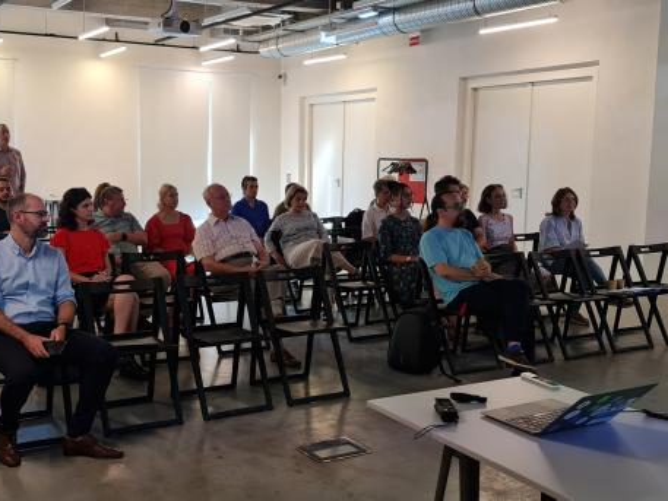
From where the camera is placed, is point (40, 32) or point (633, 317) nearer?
point (633, 317)

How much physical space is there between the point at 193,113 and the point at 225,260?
8482 mm

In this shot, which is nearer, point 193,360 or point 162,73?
point 193,360

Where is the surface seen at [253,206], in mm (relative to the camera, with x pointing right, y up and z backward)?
(-790, 430, -7757)

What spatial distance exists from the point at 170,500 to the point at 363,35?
25.2ft

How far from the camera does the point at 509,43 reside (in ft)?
31.4

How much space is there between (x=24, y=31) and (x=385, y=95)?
545cm

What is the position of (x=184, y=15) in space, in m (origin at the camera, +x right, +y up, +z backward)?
(-2.17, 3.43, -11.43)

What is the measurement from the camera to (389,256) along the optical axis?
5.84 meters

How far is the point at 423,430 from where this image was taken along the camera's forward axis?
2186 mm

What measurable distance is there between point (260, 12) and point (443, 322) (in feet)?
19.0

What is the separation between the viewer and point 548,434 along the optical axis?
219 centimetres

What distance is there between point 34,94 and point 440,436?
1107 centimetres

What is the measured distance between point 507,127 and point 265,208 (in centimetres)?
356

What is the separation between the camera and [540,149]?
9532 millimetres

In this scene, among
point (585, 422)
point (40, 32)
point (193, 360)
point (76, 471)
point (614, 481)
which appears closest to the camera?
point (614, 481)

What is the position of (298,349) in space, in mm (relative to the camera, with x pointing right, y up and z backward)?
(-251, -703, -5622)

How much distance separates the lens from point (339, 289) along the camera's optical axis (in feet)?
19.0

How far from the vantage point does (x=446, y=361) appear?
17.5 feet

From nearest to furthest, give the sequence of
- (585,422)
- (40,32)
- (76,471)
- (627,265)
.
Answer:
(585,422) < (76,471) < (627,265) < (40,32)

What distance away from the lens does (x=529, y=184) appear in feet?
31.7

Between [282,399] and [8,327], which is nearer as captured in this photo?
[8,327]

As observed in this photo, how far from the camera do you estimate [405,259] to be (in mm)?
5705
